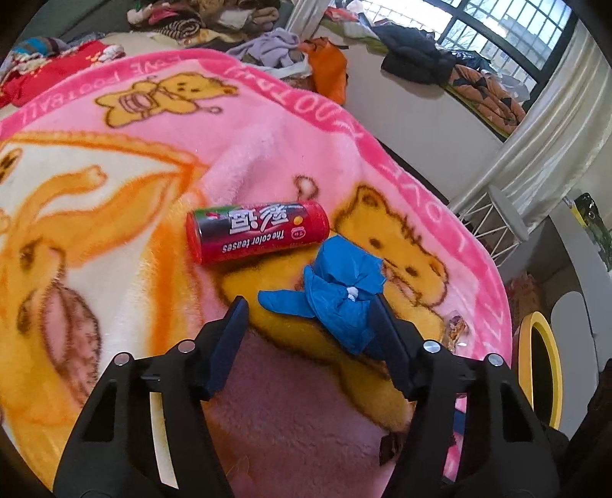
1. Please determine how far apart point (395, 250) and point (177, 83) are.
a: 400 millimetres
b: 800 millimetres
a
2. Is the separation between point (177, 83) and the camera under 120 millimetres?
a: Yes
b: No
b
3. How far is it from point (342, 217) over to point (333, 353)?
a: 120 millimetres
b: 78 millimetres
a
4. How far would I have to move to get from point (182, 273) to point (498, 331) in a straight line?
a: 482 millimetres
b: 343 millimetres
b
